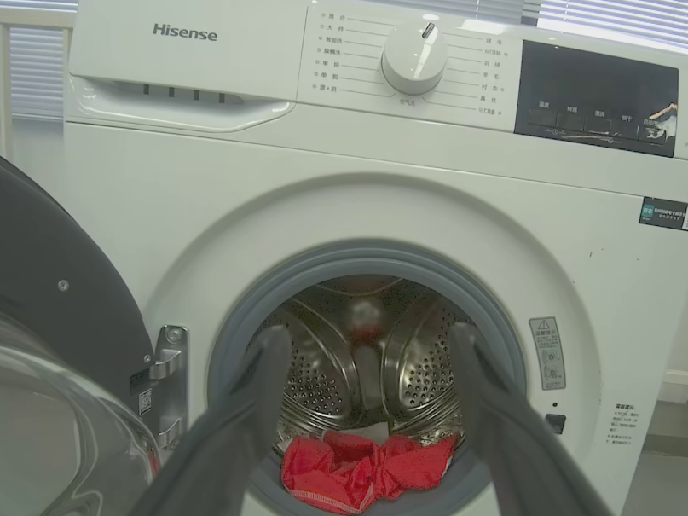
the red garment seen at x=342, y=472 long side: 19 centimeters
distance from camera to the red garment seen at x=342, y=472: 51 centimeters
